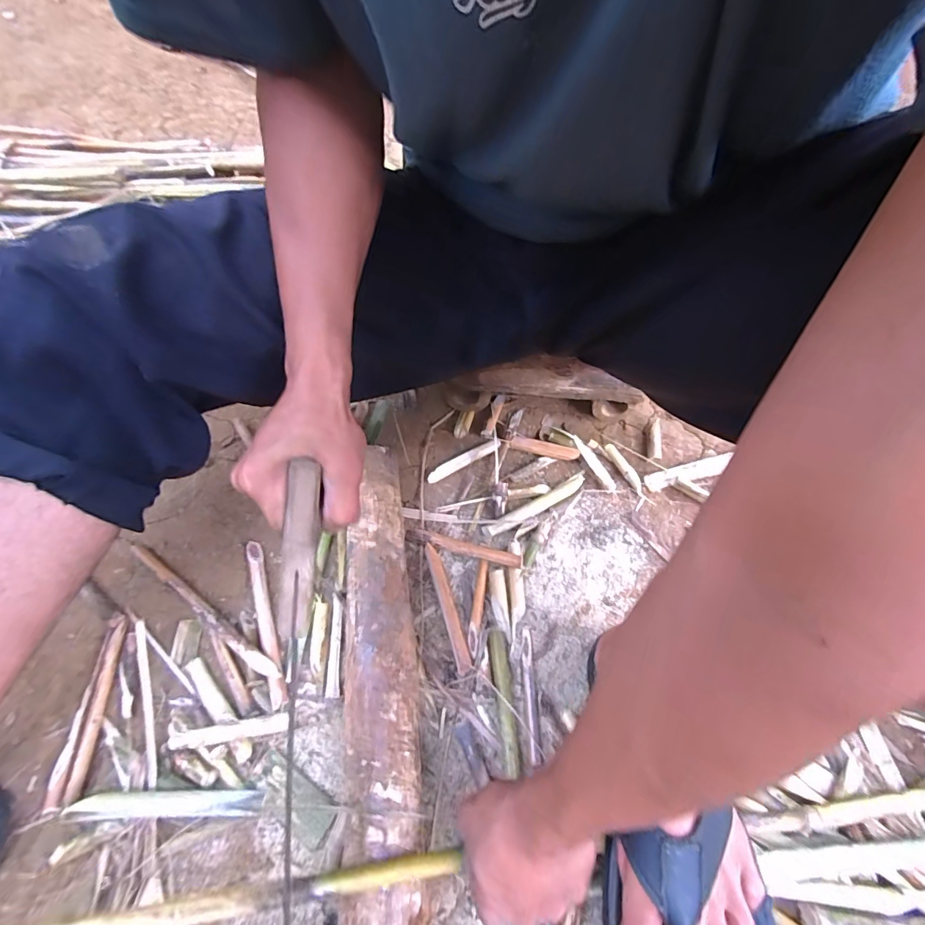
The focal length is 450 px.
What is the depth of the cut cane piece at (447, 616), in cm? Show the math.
Endpoints: (430, 542), (467, 673)
True size ≈ 14.2 cm
Apparent size = √((467 - 430)² + (673 - 542)²) = 136 px
Distance = focal length × true size / apparent size = 450 × 14.2 / 136 = 47.0 cm
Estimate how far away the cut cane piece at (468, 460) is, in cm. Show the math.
Endpoints: (427, 480), (500, 440)
True size ≈ 10.4 cm
Apparent size = √((500 - 427)² + (480 - 440)²) = 83 px
Distance = focal length × true size / apparent size = 450 × 10.4 / 83 = 56.4 cm
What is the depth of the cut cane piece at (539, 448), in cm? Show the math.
Endpoints: (507, 441), (579, 456)
True size ≈ 9.3 cm
Apparent size = √((579 - 507)² + (456 - 441)²) = 74 px
Distance = focal length × true size / apparent size = 450 × 9.3 / 74 = 56.6 cm
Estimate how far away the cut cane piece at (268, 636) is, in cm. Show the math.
Endpoints: (251, 541), (280, 709)
True size ≈ 17.3 cm
Apparent size = √((280 - 251)² + (709 - 541)²) = 170 px
Distance = focal length × true size / apparent size = 450 × 17.3 / 170 = 45.8 cm
